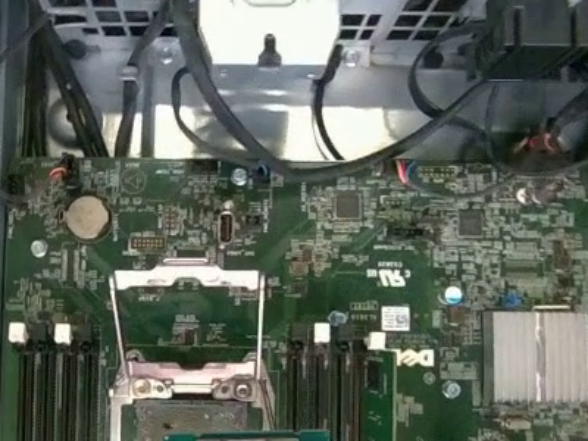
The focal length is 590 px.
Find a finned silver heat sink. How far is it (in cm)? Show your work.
Position in the image: (540, 359)
Edges: (536, 310), (537, 403)
Size in the image = √((537 − 536)² + (403 − 310)²) = 93 px
Real size ≈ 4.2 cm
Distance = focal length × real size / size in the image = 590 × 4.2 / 93 = 26.6 cm
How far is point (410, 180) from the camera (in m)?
0.260
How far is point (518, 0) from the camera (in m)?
0.205
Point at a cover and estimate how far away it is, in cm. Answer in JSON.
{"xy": [150, 280], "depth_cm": 23.1}
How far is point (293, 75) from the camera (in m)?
0.206
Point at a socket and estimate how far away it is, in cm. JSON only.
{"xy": [144, 440], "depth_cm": 26.7}
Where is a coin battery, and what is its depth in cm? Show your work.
Position in the image: (90, 216)
Edges: (74, 197), (101, 237)
Size in the image = √((101 − 74)² + (237 − 197)²) = 48 px
Real size ≈ 2.3 cm
Distance = focal length × real size / size in the image = 590 × 2.3 / 48 = 28.3 cm
